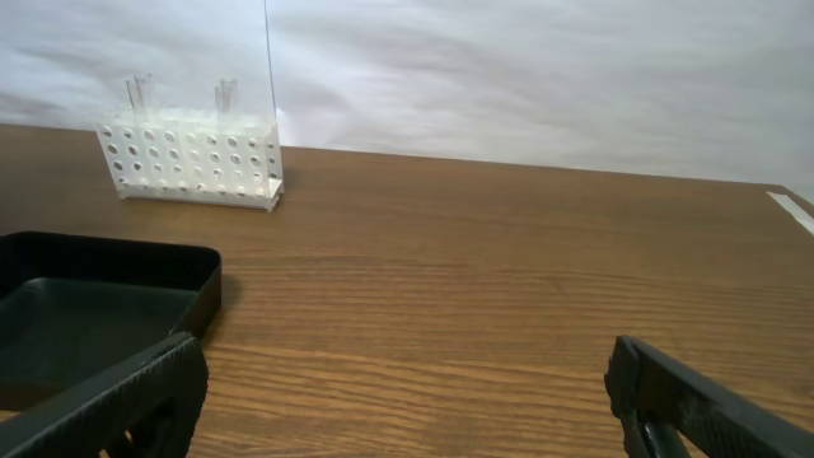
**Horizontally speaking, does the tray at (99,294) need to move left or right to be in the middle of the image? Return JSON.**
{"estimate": "right"}

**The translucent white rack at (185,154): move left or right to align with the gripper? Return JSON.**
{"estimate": "right"}

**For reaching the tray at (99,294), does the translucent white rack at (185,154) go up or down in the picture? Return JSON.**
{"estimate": "down"}

